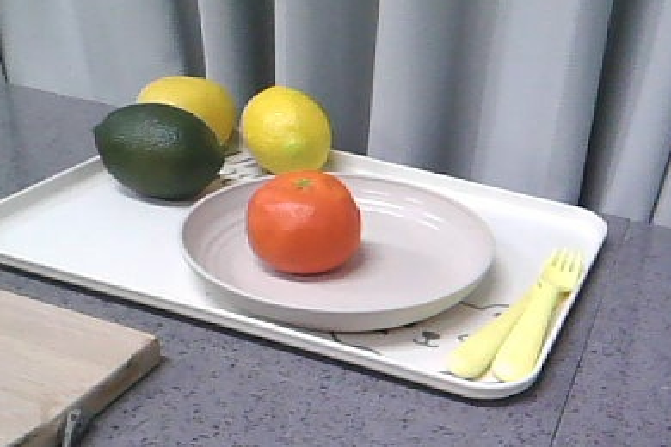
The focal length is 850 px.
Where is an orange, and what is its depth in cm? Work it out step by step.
Position in the image: (301, 214)
Endpoints: (246, 222), (360, 222)
Size in pixels = 360 − 246 = 114 px
True size ≈ 6.8 cm
Distance = focal length × true size / size in pixels = 850 × 6.8 / 114 = 50.7 cm
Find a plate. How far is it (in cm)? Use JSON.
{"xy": [424, 257], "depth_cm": 58.5}
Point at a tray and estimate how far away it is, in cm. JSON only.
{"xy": [76, 229], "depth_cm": 56.8}
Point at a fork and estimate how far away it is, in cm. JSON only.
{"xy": [515, 360], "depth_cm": 46.9}
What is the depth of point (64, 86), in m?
0.79
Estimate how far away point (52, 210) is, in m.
0.59
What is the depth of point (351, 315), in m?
0.46
